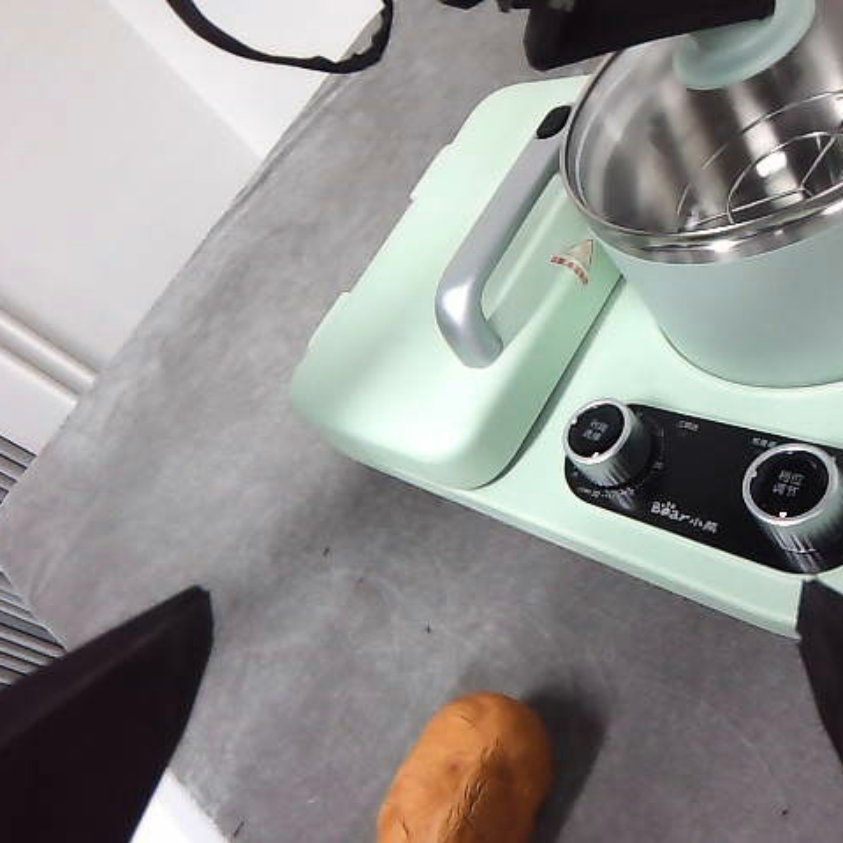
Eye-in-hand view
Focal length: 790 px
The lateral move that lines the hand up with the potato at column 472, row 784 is 1.3 cm to the left.
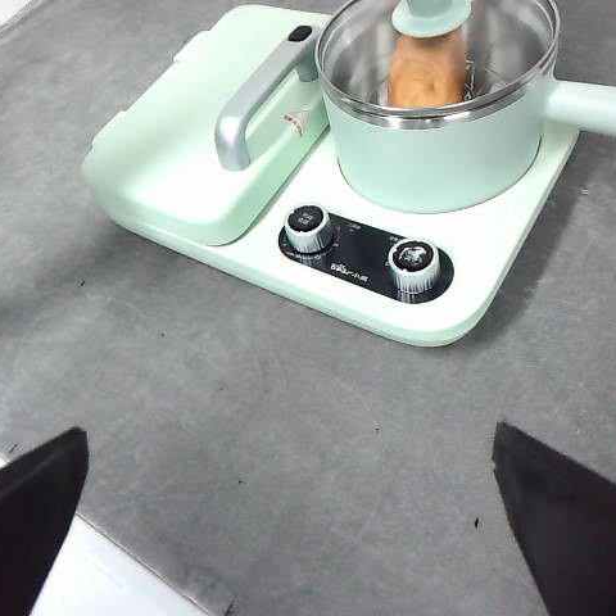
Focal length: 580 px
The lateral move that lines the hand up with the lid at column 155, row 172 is 10.7 cm to the left.
